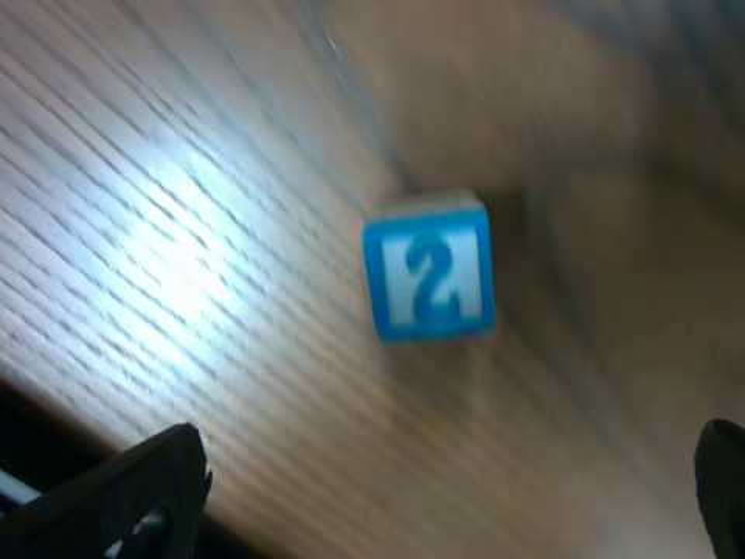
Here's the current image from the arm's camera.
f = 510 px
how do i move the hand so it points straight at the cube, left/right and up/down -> left by 0.4 centimetres; up by 2.9 centimetres
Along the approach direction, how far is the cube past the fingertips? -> 4.0 centimetres
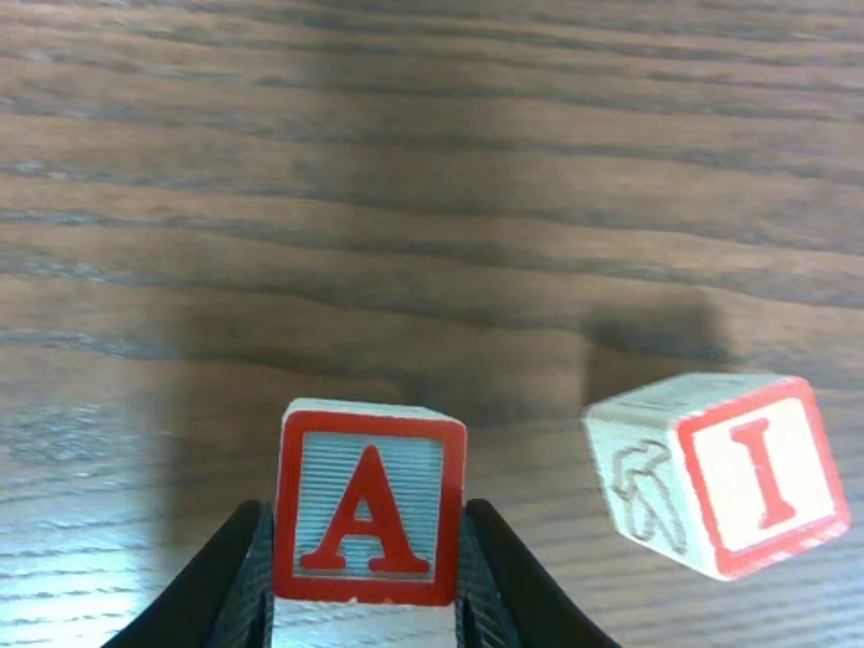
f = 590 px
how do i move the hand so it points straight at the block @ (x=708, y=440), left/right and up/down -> right by 6.2 centimetres; up by 0.9 centimetres
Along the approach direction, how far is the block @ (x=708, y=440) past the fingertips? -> 1.2 centimetres
